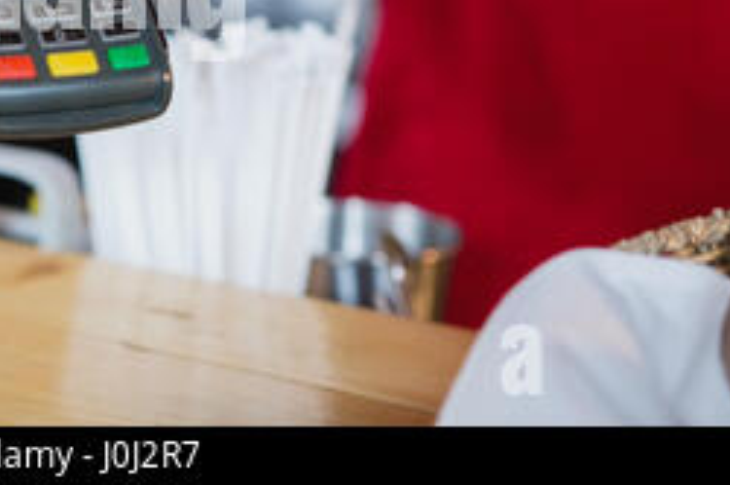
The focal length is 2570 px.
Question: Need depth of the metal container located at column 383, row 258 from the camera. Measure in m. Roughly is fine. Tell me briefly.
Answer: 1.2 m or so.

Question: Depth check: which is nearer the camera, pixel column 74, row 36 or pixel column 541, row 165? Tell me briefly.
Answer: That would be pixel column 74, row 36.

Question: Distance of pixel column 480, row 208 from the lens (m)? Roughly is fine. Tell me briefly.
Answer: Around 1.5 m.

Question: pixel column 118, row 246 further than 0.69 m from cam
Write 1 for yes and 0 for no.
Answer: 1

